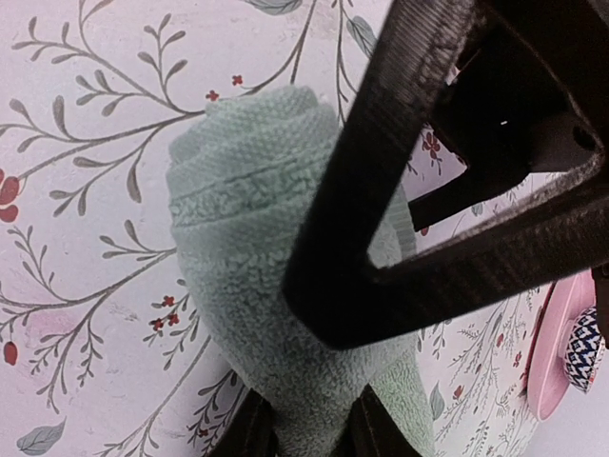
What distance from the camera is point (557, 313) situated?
8.75 inches

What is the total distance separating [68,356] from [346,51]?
152mm

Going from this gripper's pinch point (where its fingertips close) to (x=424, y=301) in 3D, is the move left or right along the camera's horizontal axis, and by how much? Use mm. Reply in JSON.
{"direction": "right", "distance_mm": 16}

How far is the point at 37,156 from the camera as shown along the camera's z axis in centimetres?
7.1

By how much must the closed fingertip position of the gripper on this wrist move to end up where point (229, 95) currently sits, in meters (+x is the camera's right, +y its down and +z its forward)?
(-0.026, -0.095, 0.006)

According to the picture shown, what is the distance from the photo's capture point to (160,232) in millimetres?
92

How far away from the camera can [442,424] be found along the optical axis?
0.18 meters

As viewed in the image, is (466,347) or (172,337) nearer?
(172,337)

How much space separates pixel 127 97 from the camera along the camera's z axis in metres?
0.08

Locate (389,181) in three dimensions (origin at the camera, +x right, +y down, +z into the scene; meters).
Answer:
(0.011, -0.006, 0.042)

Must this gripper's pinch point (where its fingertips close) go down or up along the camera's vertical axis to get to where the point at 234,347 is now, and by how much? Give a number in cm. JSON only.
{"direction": "up", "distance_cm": 2.5}

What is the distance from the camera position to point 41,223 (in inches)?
2.88

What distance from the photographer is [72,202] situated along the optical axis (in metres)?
0.08

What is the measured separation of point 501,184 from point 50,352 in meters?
0.17

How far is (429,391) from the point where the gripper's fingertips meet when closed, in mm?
110

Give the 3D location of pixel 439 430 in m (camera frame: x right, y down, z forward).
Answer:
(0.090, 0.138, 0.177)

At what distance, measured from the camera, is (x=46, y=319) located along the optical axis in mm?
74

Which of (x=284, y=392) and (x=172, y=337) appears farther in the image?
(x=172, y=337)

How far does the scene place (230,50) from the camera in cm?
9.7

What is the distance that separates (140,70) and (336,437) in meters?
0.12

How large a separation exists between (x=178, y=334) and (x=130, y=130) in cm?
6.6

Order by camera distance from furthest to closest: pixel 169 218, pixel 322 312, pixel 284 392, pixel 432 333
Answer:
pixel 432 333 > pixel 169 218 > pixel 284 392 > pixel 322 312

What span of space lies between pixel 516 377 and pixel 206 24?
0.34 m

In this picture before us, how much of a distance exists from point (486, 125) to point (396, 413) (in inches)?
4.11

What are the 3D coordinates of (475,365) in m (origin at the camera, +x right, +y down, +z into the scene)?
(0.117, 0.095, 0.189)

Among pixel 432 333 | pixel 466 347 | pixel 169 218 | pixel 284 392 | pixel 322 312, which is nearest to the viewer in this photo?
pixel 322 312

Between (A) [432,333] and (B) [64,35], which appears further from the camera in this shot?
(A) [432,333]
